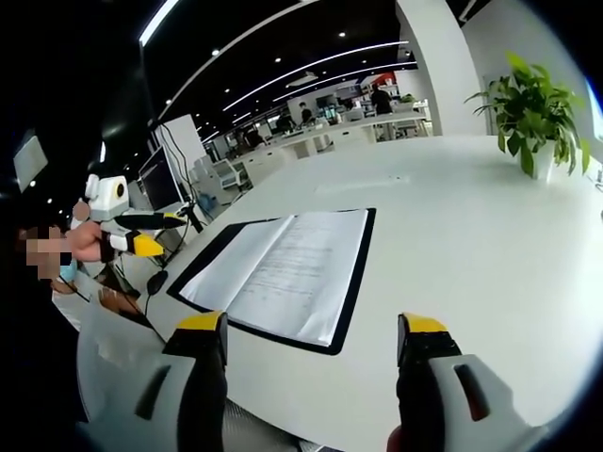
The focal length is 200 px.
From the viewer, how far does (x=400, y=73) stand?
449.9 centimetres

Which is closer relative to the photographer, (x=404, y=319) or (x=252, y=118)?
(x=404, y=319)

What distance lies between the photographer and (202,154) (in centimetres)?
395.3

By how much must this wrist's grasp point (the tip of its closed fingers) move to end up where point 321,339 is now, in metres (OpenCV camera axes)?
(0.010, 0.064, 0.080)

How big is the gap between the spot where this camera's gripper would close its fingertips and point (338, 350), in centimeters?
10.1

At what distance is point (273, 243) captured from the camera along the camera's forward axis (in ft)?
1.37

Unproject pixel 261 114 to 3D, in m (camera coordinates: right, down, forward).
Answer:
(-1.444, -3.484, 5.104)

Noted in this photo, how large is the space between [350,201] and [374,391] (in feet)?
1.38

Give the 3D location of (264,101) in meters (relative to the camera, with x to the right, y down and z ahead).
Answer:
(-1.344, -3.834, 4.878)

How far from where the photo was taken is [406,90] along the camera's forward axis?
4777mm

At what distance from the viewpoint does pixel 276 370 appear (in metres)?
0.19

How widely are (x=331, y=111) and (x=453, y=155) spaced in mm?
5110

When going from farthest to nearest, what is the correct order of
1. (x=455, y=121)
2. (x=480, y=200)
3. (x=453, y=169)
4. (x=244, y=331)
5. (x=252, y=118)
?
(x=252, y=118) > (x=455, y=121) > (x=453, y=169) > (x=480, y=200) > (x=244, y=331)

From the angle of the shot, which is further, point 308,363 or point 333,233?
point 333,233

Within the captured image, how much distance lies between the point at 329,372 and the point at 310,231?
0.28 metres

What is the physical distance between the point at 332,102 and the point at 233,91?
2734 mm

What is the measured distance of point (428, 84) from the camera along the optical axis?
1736mm

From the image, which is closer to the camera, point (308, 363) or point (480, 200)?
point (308, 363)

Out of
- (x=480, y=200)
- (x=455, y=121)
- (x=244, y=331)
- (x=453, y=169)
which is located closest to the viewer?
(x=244, y=331)

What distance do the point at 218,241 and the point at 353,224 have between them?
0.41 m

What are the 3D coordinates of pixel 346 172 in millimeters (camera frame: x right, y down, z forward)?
(132, -210, 693)

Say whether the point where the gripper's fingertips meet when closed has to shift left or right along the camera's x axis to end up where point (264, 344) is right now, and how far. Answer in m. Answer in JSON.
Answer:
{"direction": "left", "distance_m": 0.064}

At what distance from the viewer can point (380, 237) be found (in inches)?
13.10

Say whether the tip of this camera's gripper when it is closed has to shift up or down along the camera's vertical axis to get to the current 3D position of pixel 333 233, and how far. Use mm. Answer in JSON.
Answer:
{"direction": "up", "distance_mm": 57}

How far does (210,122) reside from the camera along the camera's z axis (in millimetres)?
4562

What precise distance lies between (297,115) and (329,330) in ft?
19.77

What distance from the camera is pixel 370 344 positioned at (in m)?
0.18
